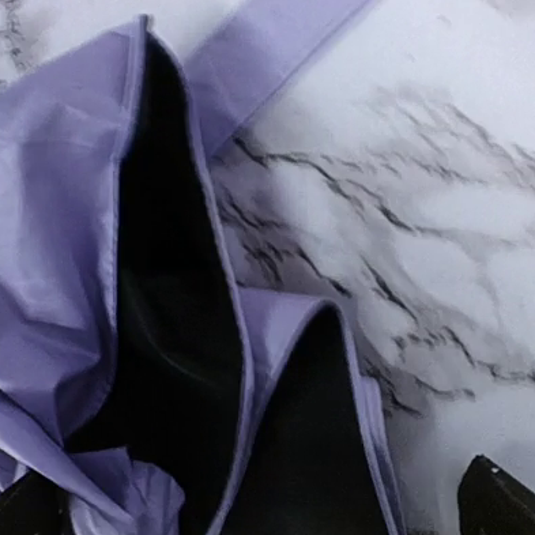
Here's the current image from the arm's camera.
Is the gripper's aim off the strap seen at [293, 25] by no more than 5 centimetres?
nope
What distance separates the fabric seen at [8, 244] from the camera, in centimeters? Round it.
9
Give the two-axis move, ignoring depth, that centers the gripper on the fabric seen at [8, 244]. Report lengths in centimeters. Round it.
left by 5, up by 5
What is the projected distance from the fingertips to the strap seen at [293, 25] along the approach direction, in centimeters? Round it.
7
